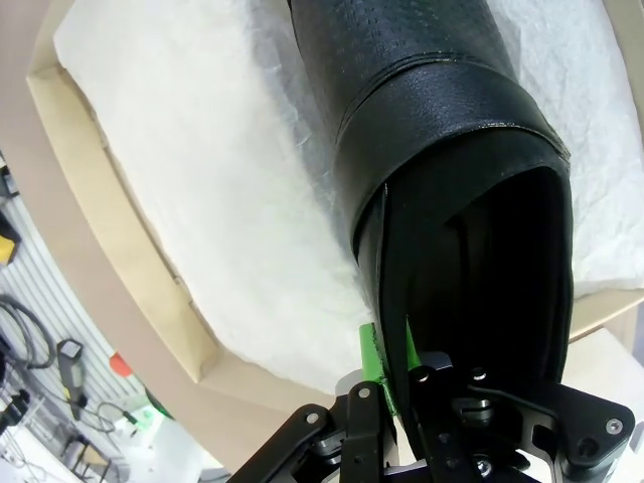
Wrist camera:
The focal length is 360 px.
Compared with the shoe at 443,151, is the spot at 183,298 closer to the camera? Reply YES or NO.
NO
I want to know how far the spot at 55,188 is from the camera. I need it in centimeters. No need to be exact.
29 cm
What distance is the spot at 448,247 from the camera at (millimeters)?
148 mm
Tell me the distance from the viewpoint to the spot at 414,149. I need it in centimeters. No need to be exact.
9 cm
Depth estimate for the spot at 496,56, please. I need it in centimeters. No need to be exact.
10 cm
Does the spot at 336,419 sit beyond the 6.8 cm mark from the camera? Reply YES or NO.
YES
